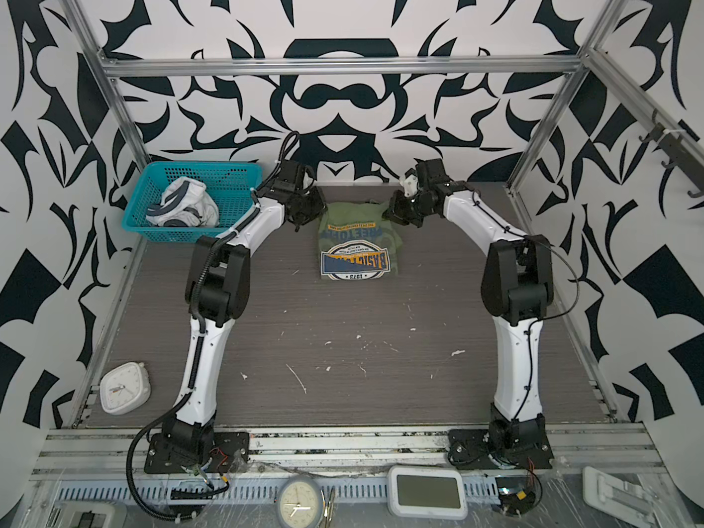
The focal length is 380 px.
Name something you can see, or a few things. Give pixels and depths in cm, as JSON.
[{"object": "white digital timer", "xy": [413, 492], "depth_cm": 67.3}, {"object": "round analog clock", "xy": [299, 498], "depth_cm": 66.9}, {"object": "white plastic bracket", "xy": [605, 493], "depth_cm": 68.8}]
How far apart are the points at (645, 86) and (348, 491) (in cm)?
100.5
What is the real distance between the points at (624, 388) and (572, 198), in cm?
46.2
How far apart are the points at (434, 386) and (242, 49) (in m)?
0.920
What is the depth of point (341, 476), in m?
0.725
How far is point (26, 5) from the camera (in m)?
0.764
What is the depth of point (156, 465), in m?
0.734
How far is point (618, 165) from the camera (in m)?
0.846
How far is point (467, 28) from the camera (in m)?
0.898
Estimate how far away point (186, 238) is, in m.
1.058
